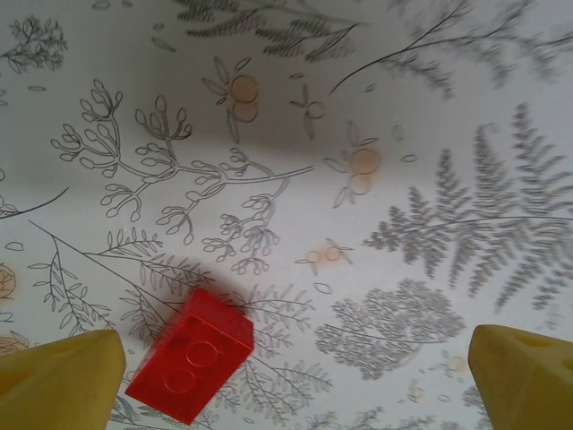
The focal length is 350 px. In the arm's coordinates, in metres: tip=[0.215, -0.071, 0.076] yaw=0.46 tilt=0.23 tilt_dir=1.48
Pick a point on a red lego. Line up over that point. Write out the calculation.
Red lego: pixel (208, 339)
Going straight down, the gripper lands at: (276, 255)
Offset right in the picture ≈ -0.031 m
Offset up in the picture ≈ -0.026 m
Picture right, in the arm's axes = (cos(yaw), sin(yaw)) = (cos(0.46), sin(0.46)) = (0.896, 0.444)
Picture up, in the arm's axes = (-sin(yaw), cos(yaw)) = (-0.444, 0.896)
Move = offset right × picture right + offset up × picture up = -0.031 × (0.896, 0.444) + (-0.026) × (-0.444, 0.896) = (-0.016, -0.037) m
Target = tip + move = (0.215, -0.071) + (-0.016, -0.037) = (0.199, -0.108) m
Distance to move = √((-0.016)² + (-0.037)²) = 0.040 m
Lined up before the move (within 0.02 m)? 0.040 ≥ 0.02, so no
